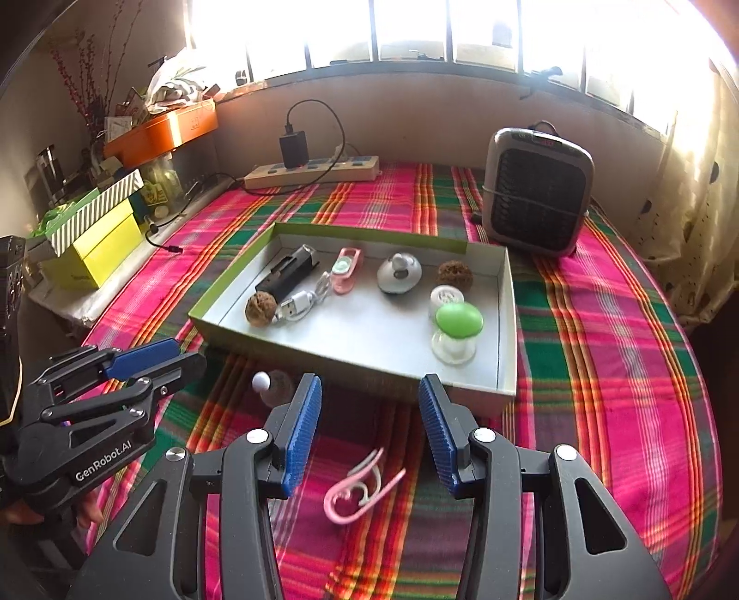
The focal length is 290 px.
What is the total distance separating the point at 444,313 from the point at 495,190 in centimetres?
16.4

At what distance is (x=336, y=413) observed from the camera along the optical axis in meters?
0.176

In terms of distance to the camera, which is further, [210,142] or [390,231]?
[210,142]

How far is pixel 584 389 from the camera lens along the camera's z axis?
0.164 m

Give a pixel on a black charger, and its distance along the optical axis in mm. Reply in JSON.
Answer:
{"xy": [293, 150], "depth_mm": 446}

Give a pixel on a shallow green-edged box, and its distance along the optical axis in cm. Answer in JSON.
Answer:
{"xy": [506, 323], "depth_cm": 19.2}

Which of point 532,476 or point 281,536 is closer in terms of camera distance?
point 532,476

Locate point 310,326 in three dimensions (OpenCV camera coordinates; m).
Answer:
(-0.046, 0.013, 0.228)

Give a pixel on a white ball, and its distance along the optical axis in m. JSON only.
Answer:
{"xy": [273, 386], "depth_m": 0.176}

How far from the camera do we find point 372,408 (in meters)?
0.177

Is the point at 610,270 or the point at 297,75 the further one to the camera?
the point at 297,75

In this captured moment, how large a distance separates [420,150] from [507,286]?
0.416m

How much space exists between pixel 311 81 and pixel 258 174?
8.87 inches

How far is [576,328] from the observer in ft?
0.668

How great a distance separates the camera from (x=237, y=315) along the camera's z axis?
241 millimetres

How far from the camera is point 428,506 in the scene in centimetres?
13.0

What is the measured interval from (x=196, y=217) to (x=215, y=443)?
1.400 feet

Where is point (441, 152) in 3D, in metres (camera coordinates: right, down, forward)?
(0.147, -0.312, 0.489)

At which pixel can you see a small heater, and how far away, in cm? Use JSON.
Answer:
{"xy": [538, 189], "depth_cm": 22.6}

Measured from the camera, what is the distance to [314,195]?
0.421 m

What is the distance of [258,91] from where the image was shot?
44.5 centimetres
